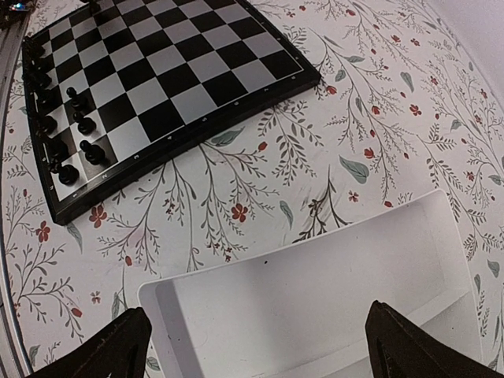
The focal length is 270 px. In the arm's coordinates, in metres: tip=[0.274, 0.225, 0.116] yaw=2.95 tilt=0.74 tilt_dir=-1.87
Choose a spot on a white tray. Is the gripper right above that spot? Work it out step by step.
White tray: at (282, 313)
Spot straight below the gripper: (242, 296)
Gap right in the picture ≈ 0.031 m
Gap up in the picture ≈ -0.015 m
Picture right, in the arm's axes = (cos(yaw), sin(yaw)) = (cos(2.95), sin(2.95)) = (-0.982, 0.190)
Picture up, in the arm's axes = (-sin(yaw), cos(yaw)) = (-0.190, -0.982)
Move = gap right × picture right + gap up × picture up = 0.031 × (-0.982, 0.190) + (-0.015) × (-0.190, -0.982) = (-0.028, 0.021) m
Goal = tip + move = (0.274, 0.225) + (-0.028, 0.021) = (0.246, 0.246) m
Length of the move = √((-0.028)² + 0.021²) = 0.035 m
Lined up (within 0.02 m)? 0.035 ≥ 0.02, so no
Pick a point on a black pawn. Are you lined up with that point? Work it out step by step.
Black pawn: at (93, 153)
Spot straight below the gripper: (242, 296)
Gap right in the picture ≈ -0.125 m
Gap up in the picture ≈ 0.109 m
Picture right, in the arm's axes = (cos(yaw), sin(yaw)) = (cos(2.95), sin(2.95)) = (-0.982, 0.190)
Picture up, in the arm's axes = (-sin(yaw), cos(yaw)) = (-0.190, -0.982)
Move = gap right × picture right + gap up × picture up = -0.125 × (-0.982, 0.190) + 0.109 × (-0.190, -0.982) = (0.102, -0.131) m
Goal = tip + move = (0.274, 0.225) + (0.102, -0.131) = (0.376, 0.094) m
Length of the move = √(0.102² + (-0.131)²) = 0.166 m
Lined up (within 0.02 m)? 0.166 ≥ 0.02, so no
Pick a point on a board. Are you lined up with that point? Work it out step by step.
Board: at (168, 72)
Spot straight below the gripper: (242, 296)
Gap right in the picture ≈ -0.069 m
Gap up in the picture ≈ 0.194 m
Picture right, in the arm's axes = (cos(yaw), sin(yaw)) = (cos(2.95), sin(2.95)) = (-0.982, 0.190)
Picture up, in the arm's axes = (-sin(yaw), cos(yaw)) = (-0.190, -0.982)
Move = gap right × picture right + gap up × picture up = -0.069 × (-0.982, 0.190) + 0.194 × (-0.190, -0.982) = (0.031, -0.204) m
Goal = tip + move = (0.274, 0.225) + (0.031, -0.204) = (0.305, 0.021) m
Length of the move = √(0.031² + (-0.204)²) = 0.206 m
Lined up (within 0.02 m)? 0.206 ≥ 0.02, so no
